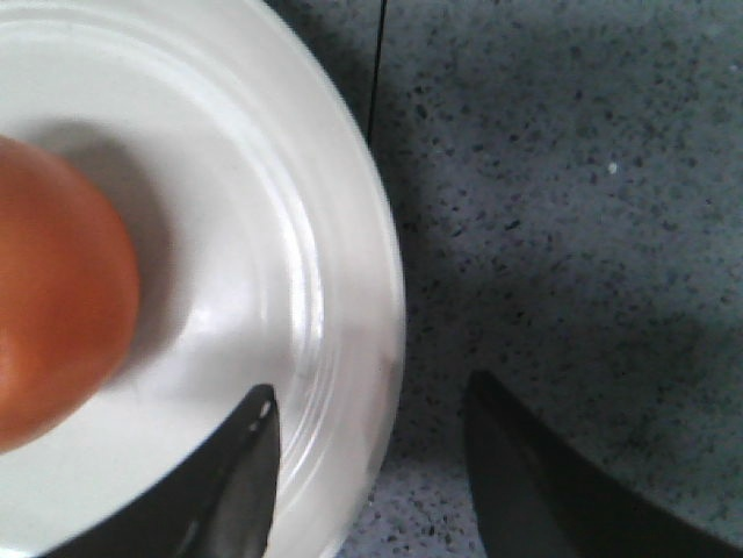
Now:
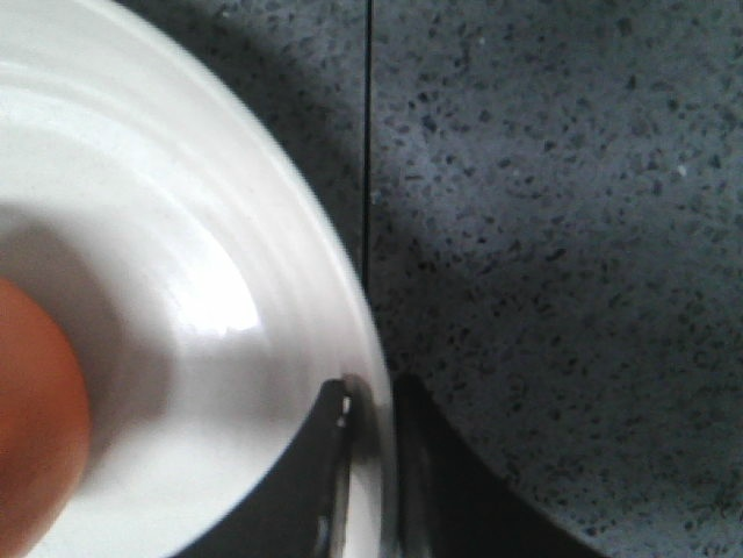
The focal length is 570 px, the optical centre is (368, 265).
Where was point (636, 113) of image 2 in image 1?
[581, 119]
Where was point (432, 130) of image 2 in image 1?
[423, 117]
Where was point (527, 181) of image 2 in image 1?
[495, 164]
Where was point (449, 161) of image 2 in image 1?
[435, 142]
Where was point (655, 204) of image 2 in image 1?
[591, 190]
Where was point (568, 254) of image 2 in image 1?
[522, 225]
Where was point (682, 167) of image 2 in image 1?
[613, 164]
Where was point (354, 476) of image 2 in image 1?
moved
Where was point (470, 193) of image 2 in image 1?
[449, 169]
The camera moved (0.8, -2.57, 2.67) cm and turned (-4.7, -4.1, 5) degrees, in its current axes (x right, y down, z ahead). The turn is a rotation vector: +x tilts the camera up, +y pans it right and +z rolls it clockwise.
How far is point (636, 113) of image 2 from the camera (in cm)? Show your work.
In image 1: (581, 119)
Lens distortion: small
Without the rotation = (581, 119) rotated by (4.7, 4.1, -5) degrees = (619, 42)
Shift in y = 42 - 113 = -71 px
Pixels from centre = 42 - 265 = -223 px
Depth = (focal length · move down - pixels from centre · move ahead) / shift = (570 · (-2.57) - (-223) · 2.67) / (-71) = (-1464.9 - (-595.41)) / (-71) = -869.49 / (-71) = 12.2 cm
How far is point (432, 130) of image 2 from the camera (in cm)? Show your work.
In image 1: (423, 117)
Lens distortion: small
Without the rotation = (423, 117) rotated by (4.7, 4.1, -5) degrees = (451, 58)
Shift in y = 58 - 130 = -72 px
Pixels from centre = 58 - 265 = -207 px
Depth = (focal length · move down - pixels from centre · move ahead) / shift = (570 · (-2.57) - (-207) · 2.67) / (-72) = (-1464.9 - (-552.69)) / (-72) = -912.21 / (-72) = 12.7 cm
